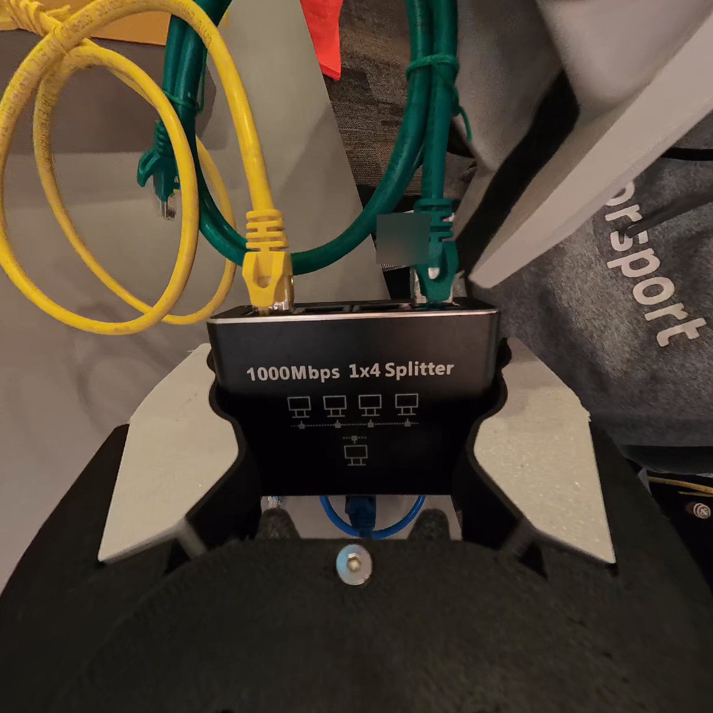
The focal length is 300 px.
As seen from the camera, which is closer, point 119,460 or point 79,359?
point 119,460

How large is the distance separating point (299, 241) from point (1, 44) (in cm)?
22.4

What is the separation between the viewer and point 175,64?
9.0 cm

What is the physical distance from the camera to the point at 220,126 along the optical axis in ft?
0.86

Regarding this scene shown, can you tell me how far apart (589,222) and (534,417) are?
0.836 ft

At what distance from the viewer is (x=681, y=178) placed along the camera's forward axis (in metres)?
0.21

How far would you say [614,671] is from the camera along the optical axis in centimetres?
3.9

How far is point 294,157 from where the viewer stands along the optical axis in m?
0.29

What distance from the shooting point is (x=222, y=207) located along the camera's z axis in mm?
189

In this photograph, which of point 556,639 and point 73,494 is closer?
point 556,639

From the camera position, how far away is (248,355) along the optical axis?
0.09 meters

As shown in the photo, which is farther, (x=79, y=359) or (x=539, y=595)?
(x=79, y=359)

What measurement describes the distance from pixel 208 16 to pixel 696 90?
4.77 inches

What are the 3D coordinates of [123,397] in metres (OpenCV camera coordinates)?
(-0.166, 0.029, 0.213)

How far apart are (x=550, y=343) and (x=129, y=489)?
1.067ft

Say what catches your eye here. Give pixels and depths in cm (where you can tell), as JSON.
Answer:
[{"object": "green ethernet cord", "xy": [438, 247]}, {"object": "yellow ethernet cord", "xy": [266, 247]}, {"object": "black switch", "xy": [353, 382], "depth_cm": 8.9}]

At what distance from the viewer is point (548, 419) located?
8.1cm

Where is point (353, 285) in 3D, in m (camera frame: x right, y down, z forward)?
(-0.003, -0.075, 0.313)
